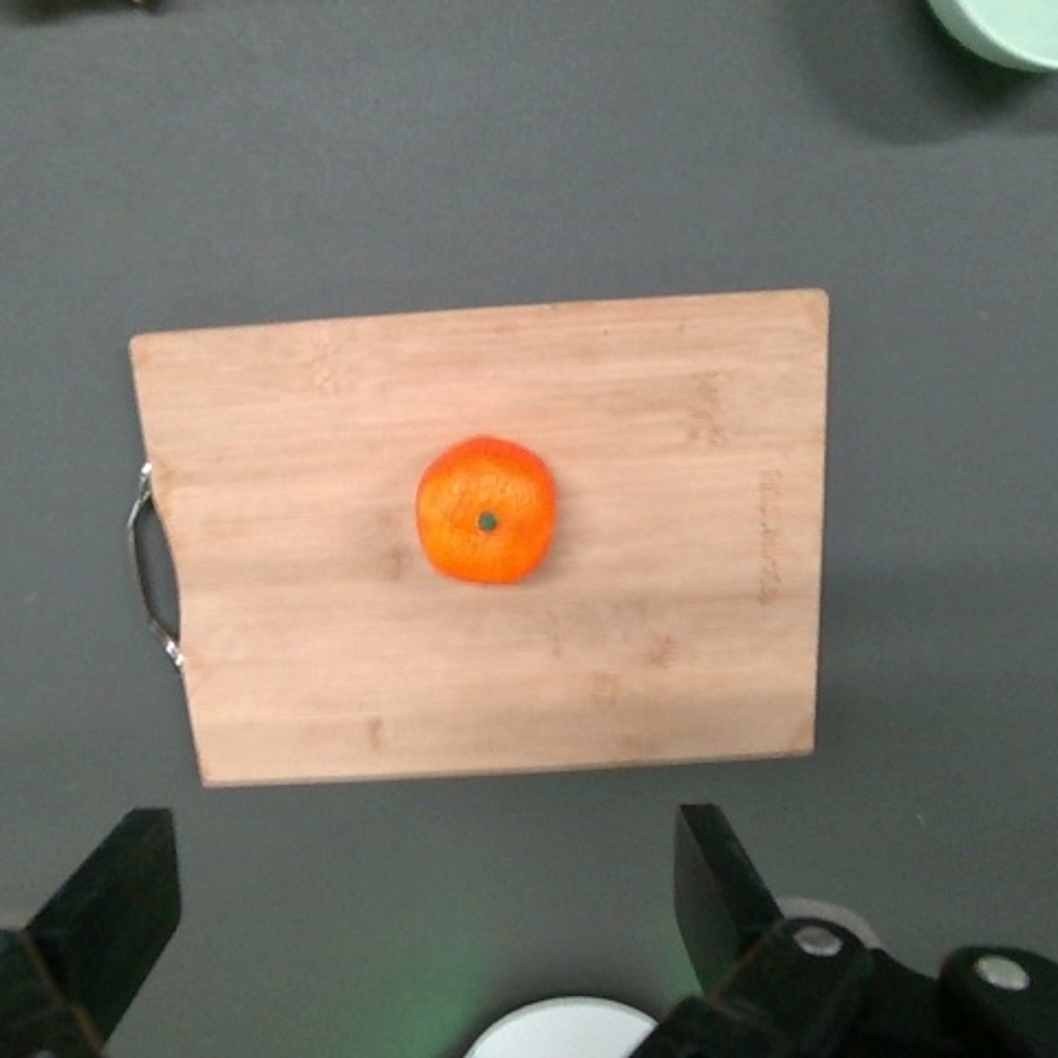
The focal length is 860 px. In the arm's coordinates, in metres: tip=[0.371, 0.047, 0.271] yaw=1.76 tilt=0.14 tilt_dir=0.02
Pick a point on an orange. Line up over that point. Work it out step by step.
Orange: pixel (488, 490)
Spot straight below the gripper: (469, 571)
Gap right in the picture ≈ 0.009 m
Gap up in the picture ≈ 0.036 m
Picture right, in the arm's axes = (cos(yaw), sin(yaw)) = (cos(1.76), sin(1.76)) = (-0.188, 0.982)
Picture up, in the arm's axes = (-sin(yaw), cos(yaw)) = (-0.982, -0.188)
Move = gap right · picture right + gap up · picture up = 0.009 · (-0.188, 0.982) + 0.036 · (-0.982, -0.188) = (-0.037, 0.002) m
New position = tip + move = (0.371, 0.047) + (-0.037, 0.002) = (0.334, 0.049) m
Distance to move = √((-0.037)² + 0.002²) = 0.037 m
Lined up to begin with (within 0.02 m)? 0.037 ≥ 0.02, so no
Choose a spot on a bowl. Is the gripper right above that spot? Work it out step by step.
Bowl: pixel (1021, 34)
Spot straight below the gripper: (469, 571)
Gap right in the picture ≈ 0.241 m
Gap up in the picture ≈ 0.223 m
Picture right, in the arm's axes = (cos(yaw), sin(yaw)) = (cos(1.76), sin(1.76)) = (-0.188, 0.982)
Picture up, in the arm's axes = (-sin(yaw), cos(yaw)) = (-0.982, -0.188)
Move = gap right · picture right + gap up · picture up = 0.241 · (-0.188, 0.982) + 0.223 · (-0.982, -0.188) = (-0.264, 0.195) m
New position = tip + move = (0.371, 0.047) + (-0.264, 0.195) = (0.107, 0.242) m
Distance to move = √((-0.264)² + 0.195²) = 0.328 m
Lined up (within 0.02 m)? 0.328 ≥ 0.02, so no
